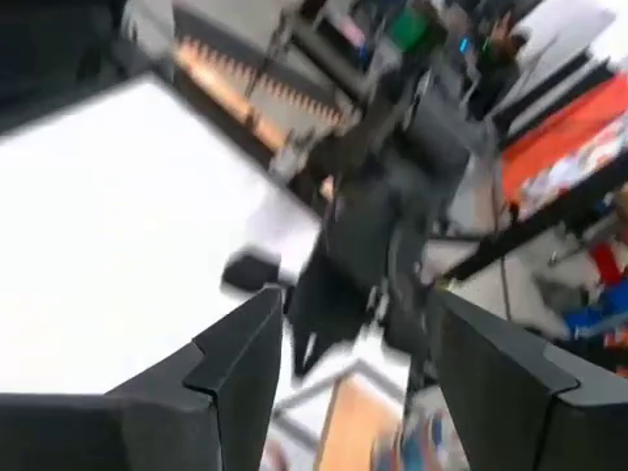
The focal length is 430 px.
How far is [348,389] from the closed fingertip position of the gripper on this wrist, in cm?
38.8

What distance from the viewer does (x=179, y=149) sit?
740 mm

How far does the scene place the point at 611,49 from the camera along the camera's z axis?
432.5 centimetres

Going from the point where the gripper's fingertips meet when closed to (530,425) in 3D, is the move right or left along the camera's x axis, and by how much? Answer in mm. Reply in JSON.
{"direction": "right", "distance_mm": 22}

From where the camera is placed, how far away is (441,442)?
0.367 m

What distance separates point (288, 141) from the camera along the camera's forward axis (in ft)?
3.208

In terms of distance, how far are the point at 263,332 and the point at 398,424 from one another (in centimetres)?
46.0

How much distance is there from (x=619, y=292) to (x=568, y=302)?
0.408 metres

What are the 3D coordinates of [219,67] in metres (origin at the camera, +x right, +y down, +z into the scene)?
(-0.600, -1.063, 2.686)

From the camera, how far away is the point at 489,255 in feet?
2.801

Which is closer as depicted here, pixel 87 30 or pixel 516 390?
pixel 516 390

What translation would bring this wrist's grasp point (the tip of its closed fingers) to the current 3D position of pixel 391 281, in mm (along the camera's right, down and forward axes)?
(43, 12, 185)

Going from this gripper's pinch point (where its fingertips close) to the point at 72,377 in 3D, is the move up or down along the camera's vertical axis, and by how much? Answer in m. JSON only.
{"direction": "down", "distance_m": 0.127}

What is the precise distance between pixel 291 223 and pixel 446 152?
0.522 metres

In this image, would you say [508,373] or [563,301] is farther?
[563,301]

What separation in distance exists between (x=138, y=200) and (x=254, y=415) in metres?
0.599

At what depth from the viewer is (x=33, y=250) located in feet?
1.581

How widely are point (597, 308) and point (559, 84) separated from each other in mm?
2468

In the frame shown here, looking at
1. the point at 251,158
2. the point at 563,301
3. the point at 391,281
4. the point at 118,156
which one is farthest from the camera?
the point at 563,301

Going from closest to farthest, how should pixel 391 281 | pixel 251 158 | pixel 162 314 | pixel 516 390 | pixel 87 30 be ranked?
pixel 516 390
pixel 391 281
pixel 162 314
pixel 251 158
pixel 87 30

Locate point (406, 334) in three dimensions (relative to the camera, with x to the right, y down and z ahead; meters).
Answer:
(0.076, 0.082, 0.348)

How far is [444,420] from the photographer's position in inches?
14.93

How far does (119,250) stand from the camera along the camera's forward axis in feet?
1.816

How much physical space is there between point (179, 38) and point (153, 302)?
99.12 inches

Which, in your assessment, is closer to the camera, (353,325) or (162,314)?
(353,325)

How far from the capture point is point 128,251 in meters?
0.561

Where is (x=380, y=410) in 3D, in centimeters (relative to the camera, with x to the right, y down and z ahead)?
(7.5, 19.8, 47.8)
